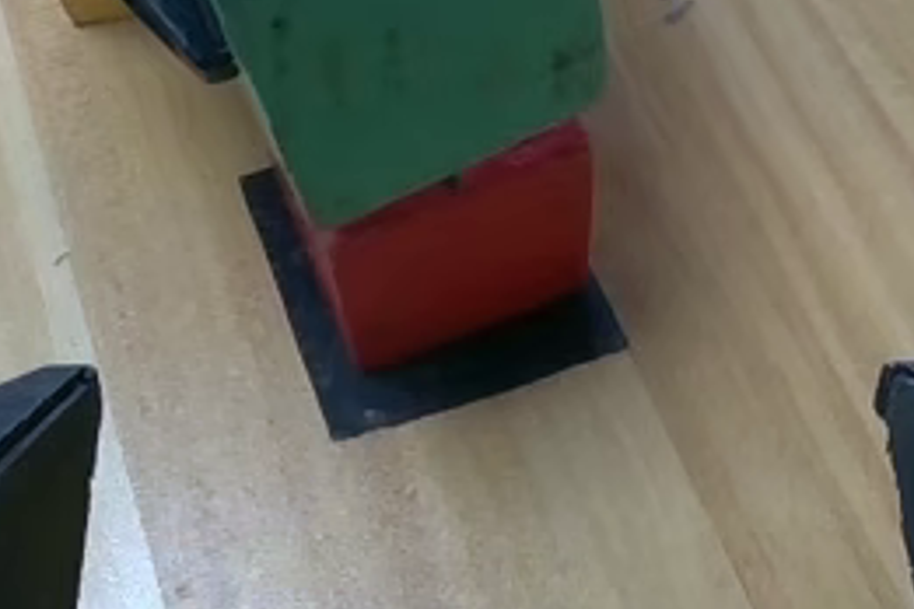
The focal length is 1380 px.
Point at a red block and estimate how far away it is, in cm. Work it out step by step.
Pixel: (478, 250)
Edges: (320, 281), (590, 219)
Size in the image = √((590 - 320)² + (281 - 219)²) = 277 px
Actual size ≈ 4.0 cm
Distance from the camera = focal length × actual size / size in the image = 1380 × 4.0 / 277 = 19.9 cm
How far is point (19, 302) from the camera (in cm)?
22.8
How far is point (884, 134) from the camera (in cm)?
22.4
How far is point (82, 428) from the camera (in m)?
0.117
